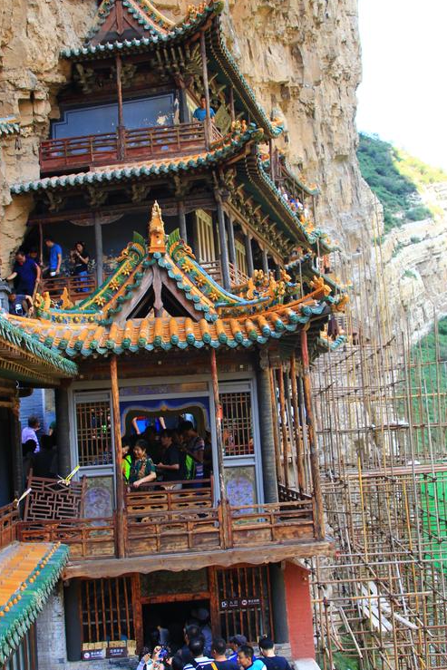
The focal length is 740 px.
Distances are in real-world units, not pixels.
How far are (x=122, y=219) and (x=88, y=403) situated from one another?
23.5 feet

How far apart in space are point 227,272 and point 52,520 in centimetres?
777

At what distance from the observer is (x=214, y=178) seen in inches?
635

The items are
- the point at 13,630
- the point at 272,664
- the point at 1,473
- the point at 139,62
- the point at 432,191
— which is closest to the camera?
the point at 13,630

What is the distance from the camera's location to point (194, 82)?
60.0 ft

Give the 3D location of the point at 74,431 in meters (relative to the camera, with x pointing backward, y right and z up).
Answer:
(-11.45, -2.30, -1.49)

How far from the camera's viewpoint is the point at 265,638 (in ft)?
26.8

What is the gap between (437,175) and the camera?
66.7m

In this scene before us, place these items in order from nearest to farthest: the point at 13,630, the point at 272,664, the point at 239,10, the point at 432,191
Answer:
the point at 13,630, the point at 272,664, the point at 239,10, the point at 432,191

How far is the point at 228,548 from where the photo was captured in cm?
1009

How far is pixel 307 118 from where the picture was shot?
31.8 meters

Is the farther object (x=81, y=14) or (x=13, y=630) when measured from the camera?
(x=81, y=14)

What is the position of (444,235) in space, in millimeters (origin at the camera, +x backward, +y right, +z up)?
(-58895, 17454, 7871)

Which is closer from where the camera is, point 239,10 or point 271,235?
point 271,235

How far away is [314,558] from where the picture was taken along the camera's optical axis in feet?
63.0

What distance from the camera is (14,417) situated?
35.8 ft

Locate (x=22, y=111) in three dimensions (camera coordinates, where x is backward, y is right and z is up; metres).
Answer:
(-18.19, -4.95, 5.49)

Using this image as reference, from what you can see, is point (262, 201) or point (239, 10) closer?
point (262, 201)

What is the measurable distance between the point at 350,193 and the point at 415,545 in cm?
2369

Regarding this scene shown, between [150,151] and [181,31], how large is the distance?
2730mm

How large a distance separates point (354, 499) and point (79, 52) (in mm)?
15662

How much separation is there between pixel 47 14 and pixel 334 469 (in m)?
14.4

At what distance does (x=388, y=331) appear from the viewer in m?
21.8
